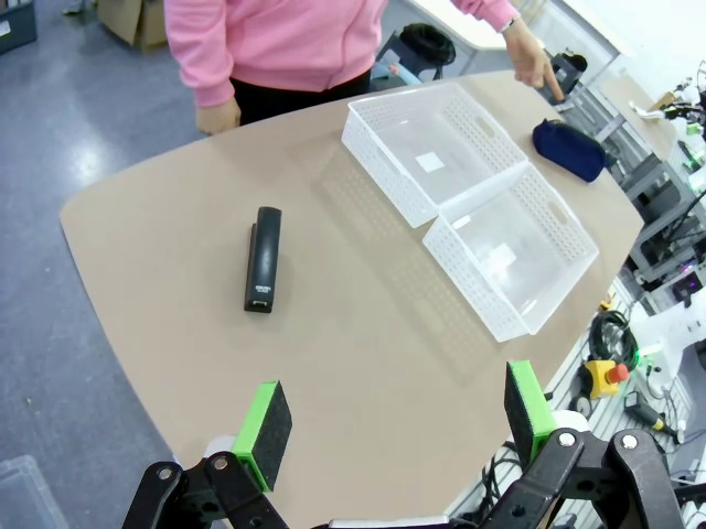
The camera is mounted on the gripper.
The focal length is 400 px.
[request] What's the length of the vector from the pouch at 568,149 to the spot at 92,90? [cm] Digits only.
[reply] 208
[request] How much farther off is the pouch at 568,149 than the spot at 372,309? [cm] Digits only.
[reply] 32
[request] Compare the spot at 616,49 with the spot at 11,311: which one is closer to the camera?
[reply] spot at 11,311
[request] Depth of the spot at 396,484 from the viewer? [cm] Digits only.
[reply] 42
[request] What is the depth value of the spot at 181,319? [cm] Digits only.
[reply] 42
